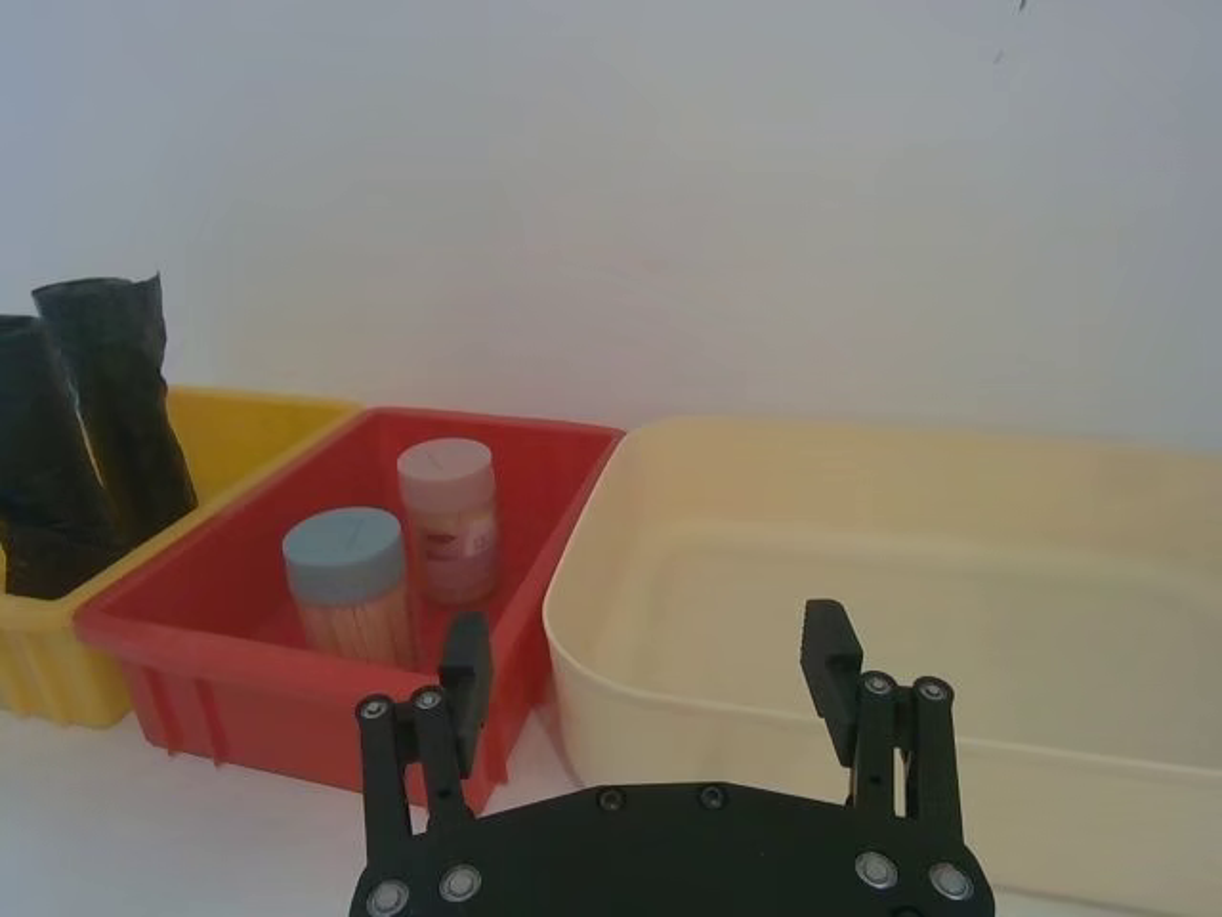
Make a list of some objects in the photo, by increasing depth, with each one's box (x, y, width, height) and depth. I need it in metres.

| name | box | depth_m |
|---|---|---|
| red plastic bin | [76, 409, 546, 399] | 0.278 |
| jar with grey lid | [283, 506, 133, 161] | 0.308 |
| jar with pink lid | [397, 437, 101, 169] | 0.380 |
| black plastic bag roll | [0, 315, 120, 285] | 0.397 |
| black plastic bag roll | [32, 275, 165, 271] | 0.409 |
| beige plastic bin | [544, 418, 678, 499] | 0.424 |
| yellow plastic bin | [0, 388, 357, 340] | 0.530 |

